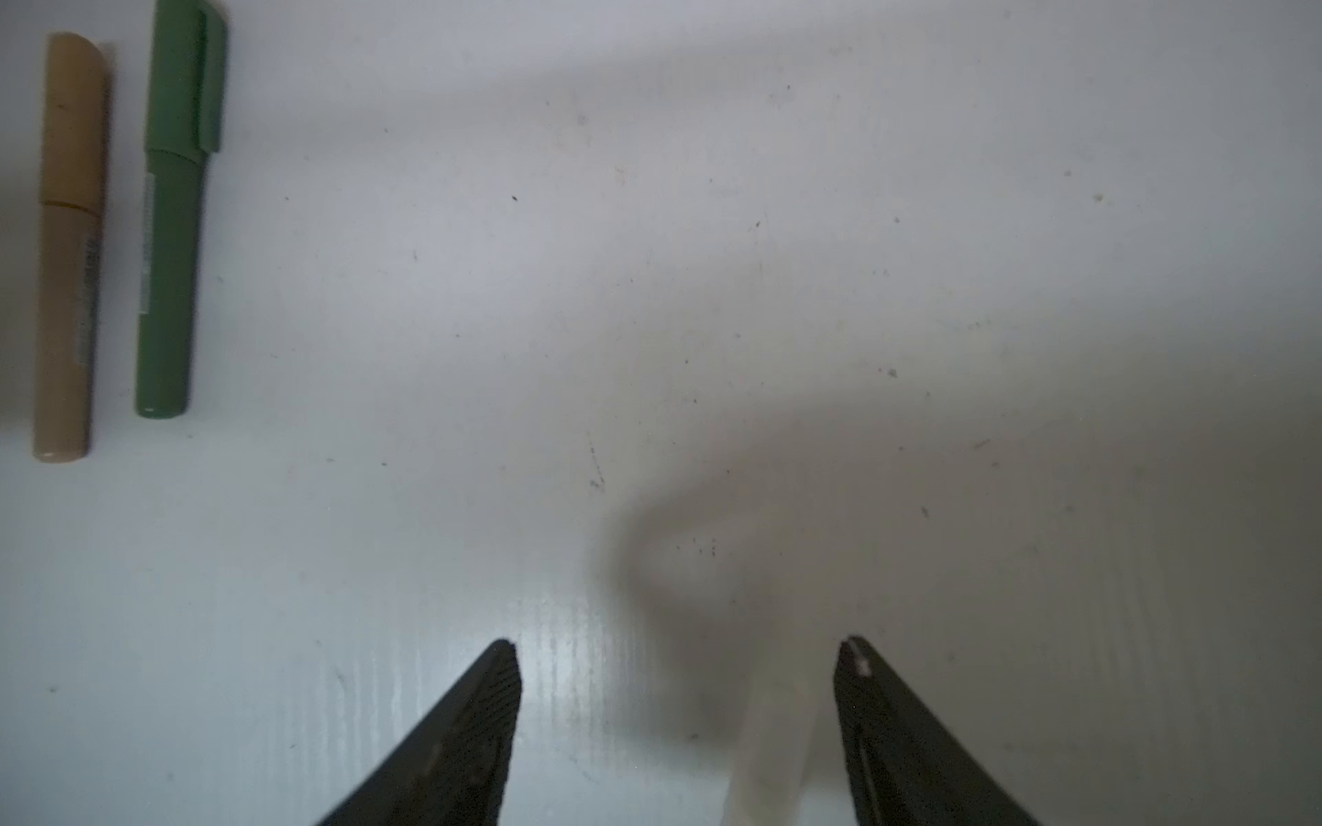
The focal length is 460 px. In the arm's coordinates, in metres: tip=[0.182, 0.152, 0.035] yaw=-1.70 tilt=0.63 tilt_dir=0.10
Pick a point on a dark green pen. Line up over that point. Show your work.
Dark green pen: at (186, 87)
Where the gripper would land: (693, 622)
Offset right in the image ≈ -0.165 m
Offset up in the image ≈ 0.155 m
Image right, in the arm's axes = (cos(yaw), sin(yaw)) = (cos(-1.70), sin(-1.70)) = (-0.129, -0.992)
Image up, in the arm's axes = (-sin(yaw), cos(yaw)) = (0.992, -0.129)
Move = offset right × image right + offset up × image up = -0.165 × (-0.129, -0.992) + 0.155 × (0.992, -0.129) = (0.175, 0.144) m
Target = tip + move = (0.182, 0.152) + (0.175, 0.144) = (0.357, 0.296) m
Length of the move = √(0.175² + 0.144²) = 0.227 m
Lined up already (within 0.02 m)? 0.227 ≥ 0.02, so no
